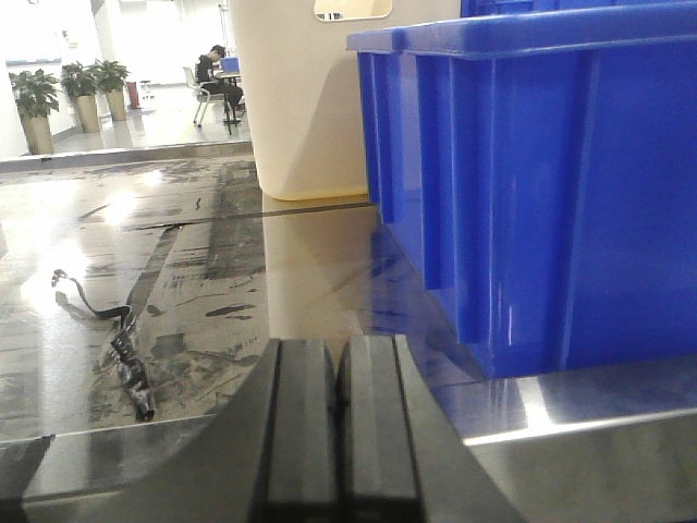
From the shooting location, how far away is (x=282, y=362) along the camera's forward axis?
3.97 inches

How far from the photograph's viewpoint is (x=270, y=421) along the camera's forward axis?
8.4cm

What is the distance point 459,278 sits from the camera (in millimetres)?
274

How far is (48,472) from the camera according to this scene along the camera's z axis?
22.4 centimetres

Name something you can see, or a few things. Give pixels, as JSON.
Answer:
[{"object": "dark cable", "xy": [118, 343]}]

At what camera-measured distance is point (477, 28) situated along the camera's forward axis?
0.673ft

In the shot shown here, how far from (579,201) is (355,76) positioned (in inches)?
14.25

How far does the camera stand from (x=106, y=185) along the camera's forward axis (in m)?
0.744

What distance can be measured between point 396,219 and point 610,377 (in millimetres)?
231

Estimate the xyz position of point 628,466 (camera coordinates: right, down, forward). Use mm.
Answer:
(122, 96, 225)

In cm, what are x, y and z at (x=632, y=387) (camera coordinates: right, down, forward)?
(13.3, 6.7, 24.3)

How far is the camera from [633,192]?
0.235 m

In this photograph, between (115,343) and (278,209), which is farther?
(278,209)

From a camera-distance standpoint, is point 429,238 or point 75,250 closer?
point 429,238

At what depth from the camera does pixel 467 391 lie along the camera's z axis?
261 mm

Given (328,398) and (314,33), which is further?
(314,33)

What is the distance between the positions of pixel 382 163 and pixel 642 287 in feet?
0.786

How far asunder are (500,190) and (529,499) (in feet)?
0.431
